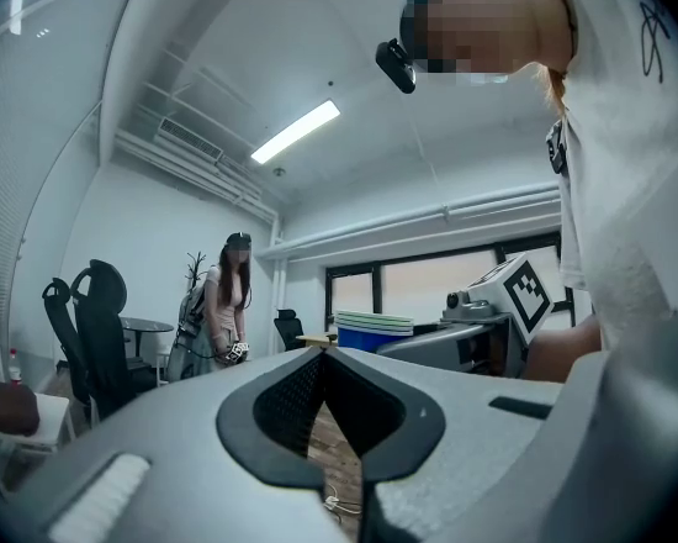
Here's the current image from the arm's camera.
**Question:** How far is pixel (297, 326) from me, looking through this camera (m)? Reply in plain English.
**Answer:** Maybe 2.67 m.

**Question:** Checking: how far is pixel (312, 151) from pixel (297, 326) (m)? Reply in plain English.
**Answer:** They're about 2.65 m apart.

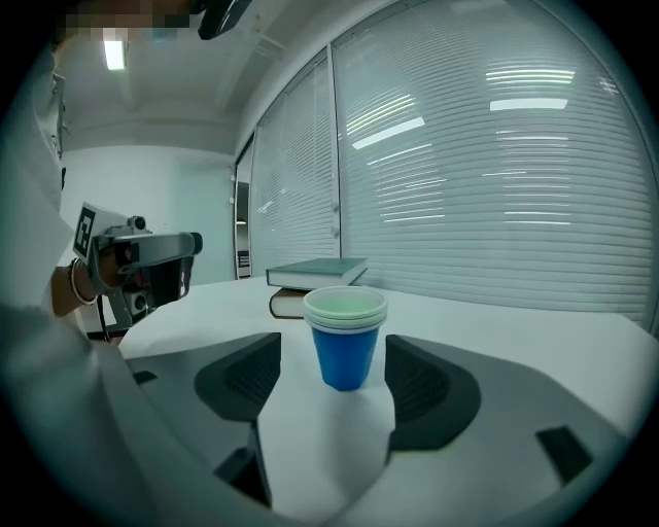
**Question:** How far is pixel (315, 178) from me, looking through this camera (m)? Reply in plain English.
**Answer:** Maybe 0.68 m.

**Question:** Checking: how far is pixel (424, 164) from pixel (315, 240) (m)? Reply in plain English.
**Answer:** They're about 0.52 m apart.

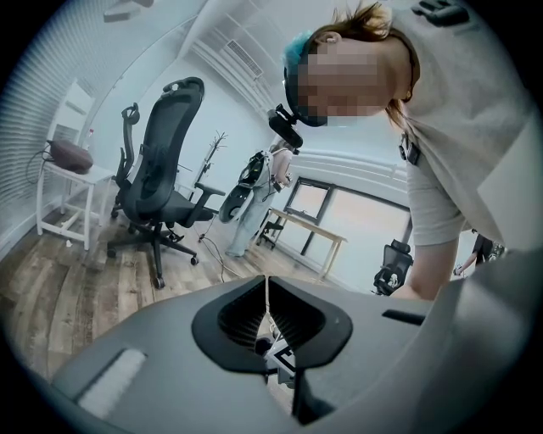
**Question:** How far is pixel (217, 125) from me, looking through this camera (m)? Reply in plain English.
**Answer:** Maybe 2.30 m.

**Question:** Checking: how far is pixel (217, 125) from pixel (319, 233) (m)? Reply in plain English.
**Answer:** They're about 2.86 m apart.

